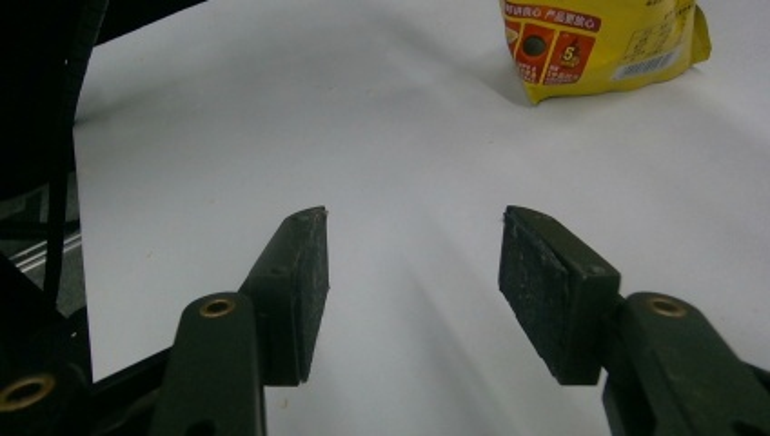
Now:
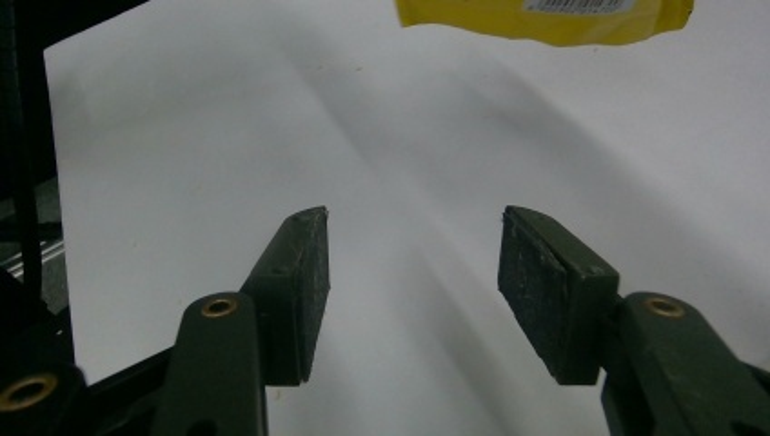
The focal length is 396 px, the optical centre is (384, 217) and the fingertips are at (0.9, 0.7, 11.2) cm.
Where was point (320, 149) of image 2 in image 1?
[326, 160]
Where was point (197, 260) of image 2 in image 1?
[205, 266]
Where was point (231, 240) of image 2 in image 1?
[238, 247]
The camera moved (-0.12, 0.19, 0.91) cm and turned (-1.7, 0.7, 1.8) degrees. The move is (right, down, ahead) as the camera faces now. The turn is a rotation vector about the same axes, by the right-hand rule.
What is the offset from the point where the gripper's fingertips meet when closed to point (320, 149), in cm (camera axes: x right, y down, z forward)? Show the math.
In image 1: (326, 160)
Lens distortion: small
With the camera's turn undone = (326, 160) rotated by (1.7, -0.7, -1.8) degrees = (319, 150)
Parallax in x = 319 − 320 = -1 px, too small to triangulate
Depth ≈ 20.3 cm
Right of the camera = (x − centre x) × depth ÷ focal length = (320 − 384) × 20.3 ÷ 396 = -3.3 cm
Down from the camera = (y − centre y) × depth ÷ focal length = (149 − 217) × 20.3 ÷ 396 = -3.5 cm
From the fingertips = (right, down, depth) − fingertips = (-3.3, -3.5, 20.3) − (0.9, 0.7, 11.2) = (-4.2, -4.2, 9.1) cm
Between the fingers? no
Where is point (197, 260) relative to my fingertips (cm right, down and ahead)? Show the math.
In image 1: (205, 266)
Lens distortion: small
With the camera's turn undone = (205, 266) rotated by (1.7, -0.7, -1.8) degrees = (201, 260)
Parallax in x = 201 − 197 = 4 px, too small to triangulate
Depth ≈ 17.8 cm
Right of the camera = (x − centre x) × depth ÷ focal length = (197 − 384) × 17.8 ÷ 396 = -8.4 cm
Down from the camera = (y − centre y) × depth ÷ focal length = (260 − 217) × 17.8 ÷ 396 = 1.9 cm
From the fingertips = (right, down, depth) − fingertips = (-8.4, 1.9, 17.8) − (0.9, 0.7, 11.2) = (-9.3, 1.2, 6.6) cm
Between the fingers? no
